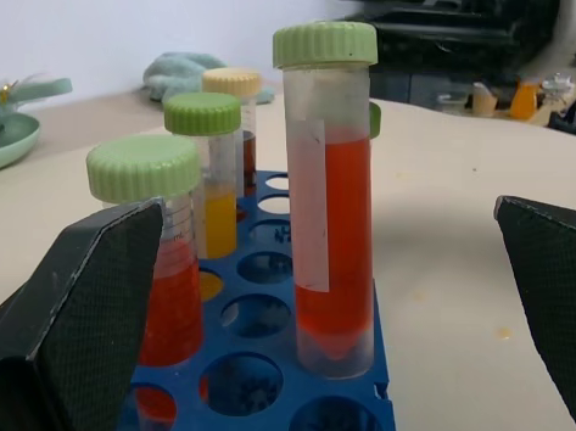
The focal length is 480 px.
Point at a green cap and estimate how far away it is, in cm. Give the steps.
Pixel: (130, 169)
Edges: (88, 173), (199, 161)
Apparent span = sqrt((199 - 88)**2 + (173 - 161)**2) = 112 px
Actual span ~ 3.2 cm
Depth = focal length * actual span / apparent span = 480 * 3.2 / 112 = 13.7 cm
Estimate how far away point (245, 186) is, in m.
0.29
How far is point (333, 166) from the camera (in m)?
0.15
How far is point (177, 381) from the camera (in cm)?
15.7
